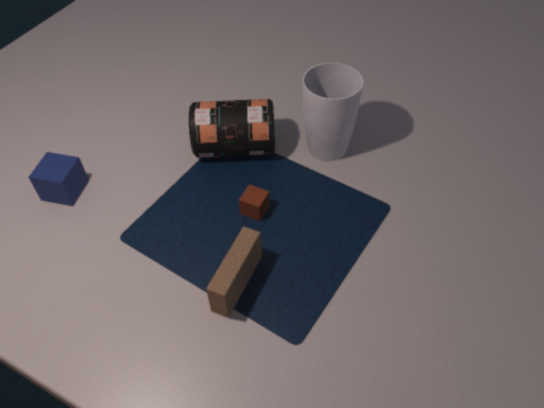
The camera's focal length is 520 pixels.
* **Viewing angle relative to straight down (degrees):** 40°
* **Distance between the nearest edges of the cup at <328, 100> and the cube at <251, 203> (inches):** 3.9 in
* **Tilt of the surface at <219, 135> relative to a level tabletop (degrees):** 62°
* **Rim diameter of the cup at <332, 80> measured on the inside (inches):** 2.8 in
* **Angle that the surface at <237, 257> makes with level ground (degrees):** 1°
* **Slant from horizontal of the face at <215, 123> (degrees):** 38°
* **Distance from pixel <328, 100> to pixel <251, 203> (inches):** 6.1 in
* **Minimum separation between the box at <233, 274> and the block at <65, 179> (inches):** 9.2 in
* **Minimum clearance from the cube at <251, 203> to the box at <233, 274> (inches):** 1.8 in
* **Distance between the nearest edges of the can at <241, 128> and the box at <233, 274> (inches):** 5.5 in
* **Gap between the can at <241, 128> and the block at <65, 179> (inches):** 5.5 in
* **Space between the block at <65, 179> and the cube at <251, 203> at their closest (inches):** 8.4 in
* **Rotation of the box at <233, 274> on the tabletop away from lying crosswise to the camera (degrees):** 66°
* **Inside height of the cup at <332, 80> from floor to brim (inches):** 4.3 in
